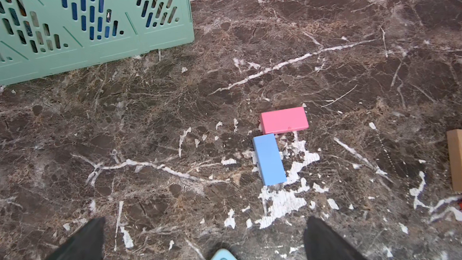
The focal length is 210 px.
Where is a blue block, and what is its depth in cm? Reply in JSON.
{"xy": [270, 166], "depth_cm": 27.4}
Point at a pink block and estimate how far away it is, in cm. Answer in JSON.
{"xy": [287, 120], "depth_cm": 29.1}
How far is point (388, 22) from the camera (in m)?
0.345
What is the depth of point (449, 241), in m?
0.253
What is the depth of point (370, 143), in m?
0.290
